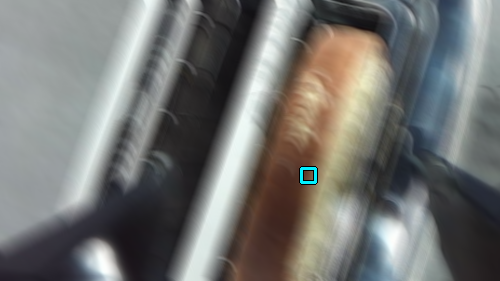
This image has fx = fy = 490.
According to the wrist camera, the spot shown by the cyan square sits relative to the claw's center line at 0.7 centimeters down.
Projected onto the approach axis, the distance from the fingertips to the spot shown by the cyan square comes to 1.0 centimeters.
